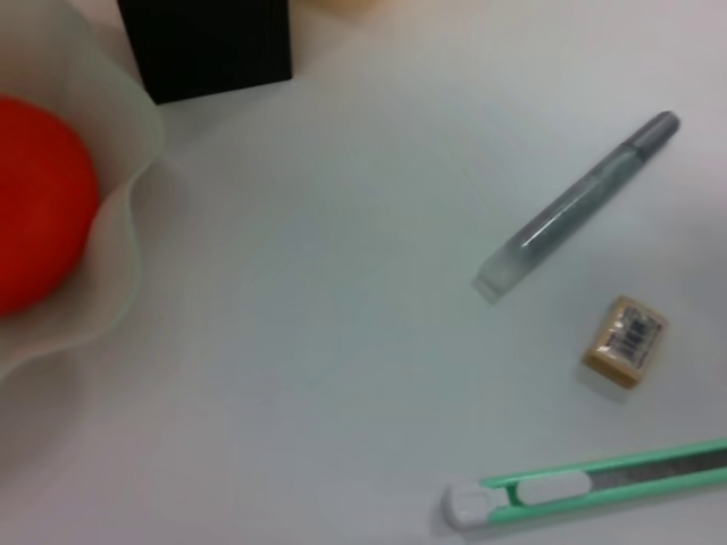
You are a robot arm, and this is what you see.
Query: How far does the camera sit from the spot at pixel (x=661, y=152), in inches?
Result: 13.4 inches
Query: What distance separates the spot at pixel (x=701, y=509) from the camera, in inches?
Result: 10.5 inches
Query: What is the depth value of the spot at pixel (x=286, y=60), in inches?
Result: 13.2 inches
Query: Let me know the depth of the spot at pixel (x=258, y=97). Measure in inches.
Result: 13.4 inches
Query: Could you tell me how far apart the spot at pixel (x=125, y=476) and the spot at pixel (x=661, y=152) really are, in inches?
Result: 11.1 inches
Query: Distance of the spot at pixel (x=687, y=111) from the lens, in inches?
Result: 13.9 inches
Query: What's the z-distance of the spot at pixel (x=125, y=476) from the camera, in inches?
Result: 10.2 inches
